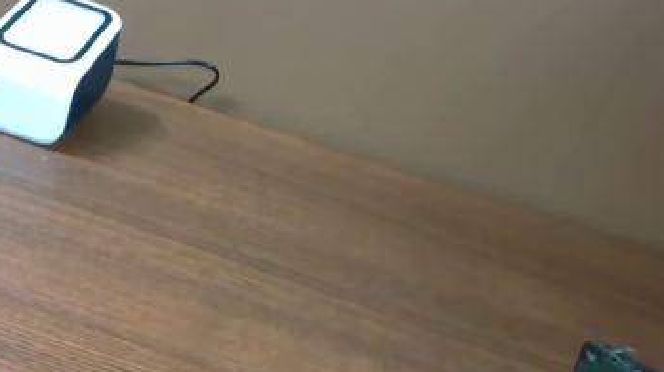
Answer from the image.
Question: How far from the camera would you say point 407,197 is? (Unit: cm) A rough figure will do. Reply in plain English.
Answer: Point 407,197 appears at a camera distance of 60 cm.

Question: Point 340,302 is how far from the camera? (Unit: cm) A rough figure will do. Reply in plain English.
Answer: Point 340,302 lies at roughly 43 cm from the camera.

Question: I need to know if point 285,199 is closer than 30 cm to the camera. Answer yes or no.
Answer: no

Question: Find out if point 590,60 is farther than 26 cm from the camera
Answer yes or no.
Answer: yes

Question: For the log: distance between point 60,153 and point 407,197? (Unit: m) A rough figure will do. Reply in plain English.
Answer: The 3D distance between point 60,153 and point 407,197 comes to 0.31 m.

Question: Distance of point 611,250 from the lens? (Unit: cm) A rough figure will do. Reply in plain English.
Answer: The distance between the lens and point 611,250 is 64 cm.

